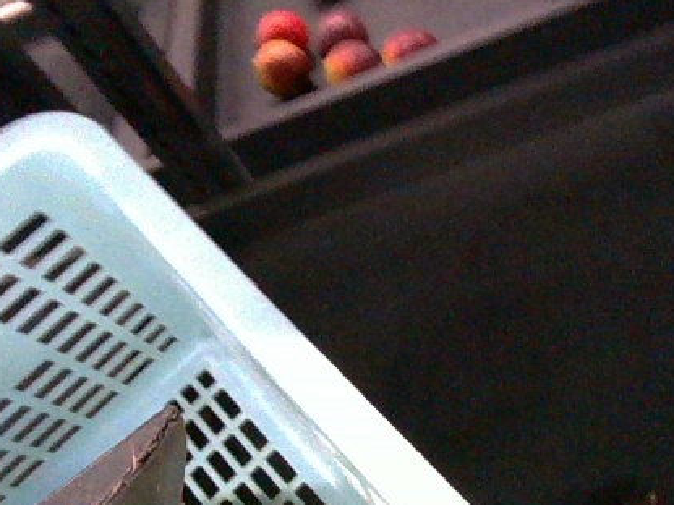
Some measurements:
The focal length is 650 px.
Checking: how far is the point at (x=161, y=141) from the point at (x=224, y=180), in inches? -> approx. 3.2 in
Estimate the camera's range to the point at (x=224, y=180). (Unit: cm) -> approx. 75.0 cm
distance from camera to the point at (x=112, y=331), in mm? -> approx. 384 mm
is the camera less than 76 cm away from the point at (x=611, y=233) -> yes
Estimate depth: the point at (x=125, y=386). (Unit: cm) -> approx. 42.2 cm
